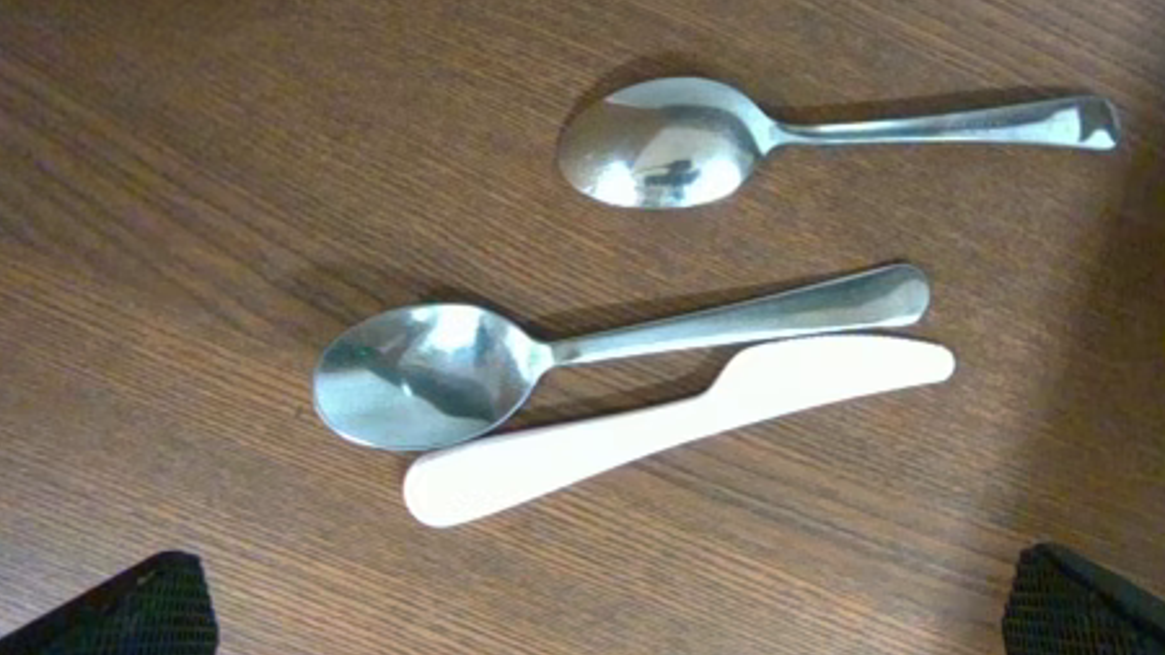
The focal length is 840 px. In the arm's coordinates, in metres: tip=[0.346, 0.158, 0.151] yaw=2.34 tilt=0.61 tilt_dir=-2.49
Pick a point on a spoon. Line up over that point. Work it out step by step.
Spoon: at (674, 138)
Where the gripper would land: (569, 488)
Offset right in the picture ≈ 0.031 m
Offset up in the picture ≈ 0.108 m
Picture right, in the arm's axes = (cos(yaw), sin(yaw)) = (cos(2.34), sin(2.34)) = (-0.696, 0.718)
Picture up, in the arm's axes = (-sin(yaw), cos(yaw)) = (-0.718, -0.696)
Move = offset right · picture right + offset up · picture up = 0.031 · (-0.696, 0.718) + 0.108 · (-0.718, -0.696) = (-0.099, -0.053) m
New position = tip + move = (0.346, 0.158) + (-0.099, -0.053) = (0.247, 0.105) m
Length of the move = √((-0.099)² + (-0.053)²) = 0.112 m
Lined up before the move (within 0.02 m)? 0.112 ≥ 0.02, so no
